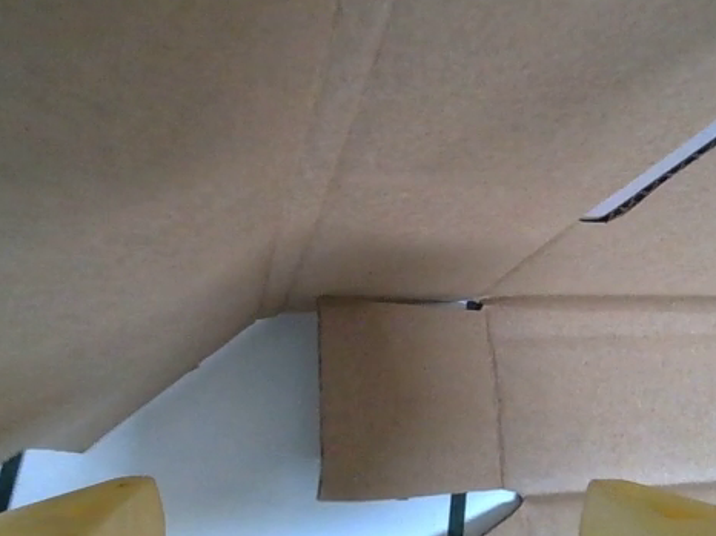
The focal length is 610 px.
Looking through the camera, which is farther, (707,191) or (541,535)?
(541,535)

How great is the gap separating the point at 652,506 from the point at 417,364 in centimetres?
7.7

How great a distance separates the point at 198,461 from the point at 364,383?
0.138 feet

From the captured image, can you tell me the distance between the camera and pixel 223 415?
0.457 feet

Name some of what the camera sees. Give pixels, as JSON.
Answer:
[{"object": "large raised panel", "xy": [152, 146]}]

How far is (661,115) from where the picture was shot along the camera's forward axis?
0.080m

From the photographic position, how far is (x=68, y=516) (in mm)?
77

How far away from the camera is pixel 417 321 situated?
0.154 m

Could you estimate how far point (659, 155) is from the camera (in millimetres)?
92

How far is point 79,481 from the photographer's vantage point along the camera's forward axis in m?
0.129

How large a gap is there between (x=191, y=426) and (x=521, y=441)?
0.266 ft

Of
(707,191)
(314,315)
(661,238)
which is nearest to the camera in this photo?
(707,191)

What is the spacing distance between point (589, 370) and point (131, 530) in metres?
0.123

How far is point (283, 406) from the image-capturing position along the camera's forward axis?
0.143 m

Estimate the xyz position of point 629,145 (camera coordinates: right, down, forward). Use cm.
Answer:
(3.9, -1.8, 8.7)

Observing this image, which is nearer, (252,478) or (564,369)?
(252,478)

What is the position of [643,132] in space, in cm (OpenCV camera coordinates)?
(4.0, -1.9, 8.4)

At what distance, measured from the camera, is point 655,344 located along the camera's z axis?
0.551 ft
